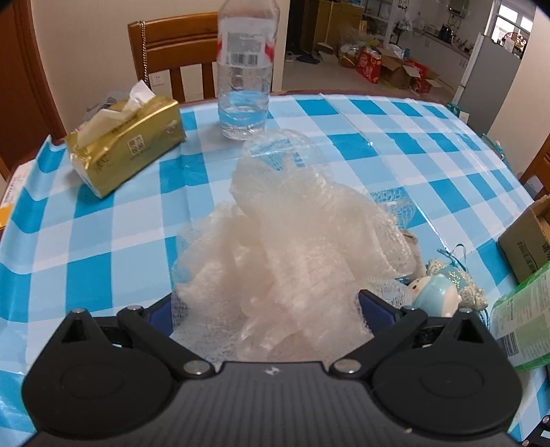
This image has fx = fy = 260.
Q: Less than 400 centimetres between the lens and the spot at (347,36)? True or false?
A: True.
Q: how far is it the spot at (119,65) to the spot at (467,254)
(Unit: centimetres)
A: 198.4 centimetres.
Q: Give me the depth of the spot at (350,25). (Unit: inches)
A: 102.2 inches.
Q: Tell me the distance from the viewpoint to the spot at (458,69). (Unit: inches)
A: 102.4 inches.
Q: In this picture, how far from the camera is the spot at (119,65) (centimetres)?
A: 123.8 centimetres.
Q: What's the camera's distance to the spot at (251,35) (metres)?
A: 0.195 metres.
